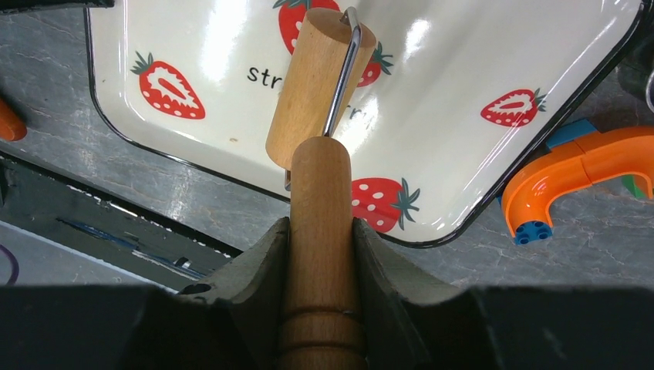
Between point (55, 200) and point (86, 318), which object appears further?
point (55, 200)

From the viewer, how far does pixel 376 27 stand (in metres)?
0.24

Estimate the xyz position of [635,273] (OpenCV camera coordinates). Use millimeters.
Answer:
(318, 89, 338)

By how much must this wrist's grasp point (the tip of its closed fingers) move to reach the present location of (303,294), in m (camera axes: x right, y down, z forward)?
(-0.006, 0.018, -0.043)

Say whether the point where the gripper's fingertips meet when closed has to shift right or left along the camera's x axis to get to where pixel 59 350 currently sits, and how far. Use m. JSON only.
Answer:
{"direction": "left", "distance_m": 0.023}

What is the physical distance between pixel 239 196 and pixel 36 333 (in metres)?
0.33

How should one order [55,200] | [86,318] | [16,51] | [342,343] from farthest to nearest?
[55,200], [16,51], [342,343], [86,318]

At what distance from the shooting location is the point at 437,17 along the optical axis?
0.23 metres

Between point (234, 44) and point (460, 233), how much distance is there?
264 millimetres

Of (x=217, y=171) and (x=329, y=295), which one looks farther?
(x=217, y=171)

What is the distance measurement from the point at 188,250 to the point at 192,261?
0.02m

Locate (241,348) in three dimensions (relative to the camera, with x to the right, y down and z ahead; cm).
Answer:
(-1.5, 2.9, 5.9)

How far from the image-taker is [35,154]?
14.01 inches

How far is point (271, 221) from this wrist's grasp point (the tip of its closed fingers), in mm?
228

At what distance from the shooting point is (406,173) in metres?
0.30

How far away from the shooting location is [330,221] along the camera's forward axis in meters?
0.13

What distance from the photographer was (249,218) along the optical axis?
0.37 m

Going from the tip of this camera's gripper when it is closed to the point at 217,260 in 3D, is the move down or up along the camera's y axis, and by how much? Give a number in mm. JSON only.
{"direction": "down", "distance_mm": 77}

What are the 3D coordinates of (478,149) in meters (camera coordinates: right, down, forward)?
(0.130, -0.032, 0.281)

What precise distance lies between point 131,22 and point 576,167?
354mm

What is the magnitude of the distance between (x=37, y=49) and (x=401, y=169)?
333 millimetres

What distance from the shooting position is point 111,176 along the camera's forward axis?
1.181ft

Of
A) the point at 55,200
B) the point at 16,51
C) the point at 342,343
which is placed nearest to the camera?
the point at 342,343

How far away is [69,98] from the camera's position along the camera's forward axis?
30.8 centimetres

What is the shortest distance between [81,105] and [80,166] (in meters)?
0.08

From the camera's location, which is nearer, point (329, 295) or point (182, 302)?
point (182, 302)

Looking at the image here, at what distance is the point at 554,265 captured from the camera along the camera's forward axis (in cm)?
34.7
